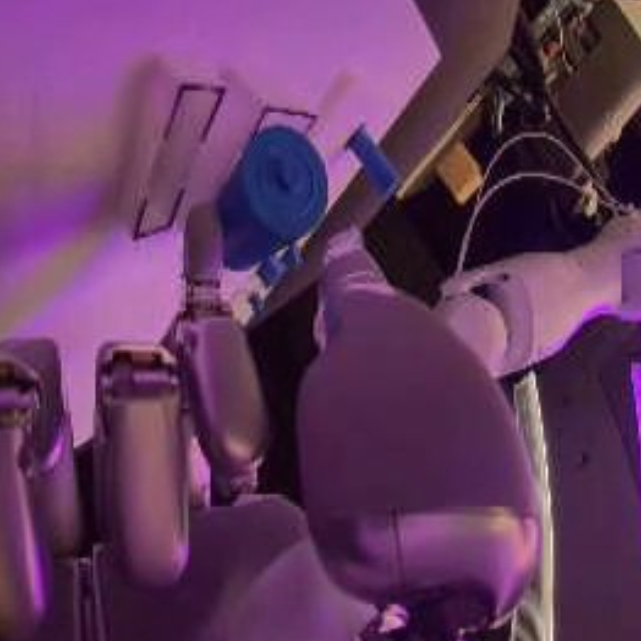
> Report the depth value at the spot at pixel x=466, y=319. Measure in inches. Answer in JSON.
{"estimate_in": 13.4}
> the depth at the spot at pixel x=40, y=113, in inches? Answer in JSON.
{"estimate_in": 2.2}
> Quick one: depth of the spot at pixel x=534, y=314, in inches? Answer in JSON.
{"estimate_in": 13.6}
> ok so the spot at pixel x=174, y=84 and the spot at pixel x=390, y=28, which one is further away from the camera in this shot
Answer in JSON.
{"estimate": "spot at pixel x=390, y=28"}
> how far away is the spot at pixel x=84, y=35 from the camera in this shot
Measure in inches. Answer in JSON.
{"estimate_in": 2.1}
> Compute the depth of the spot at pixel x=331, y=145 in camera coordinates. Measure in inches. Answer in JSON.
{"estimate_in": 8.8}
> Calculate the distance from the spot at pixel x=331, y=145 to the spot at pixel x=390, y=28. Measure in inches. Answer in JSON.
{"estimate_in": 3.1}
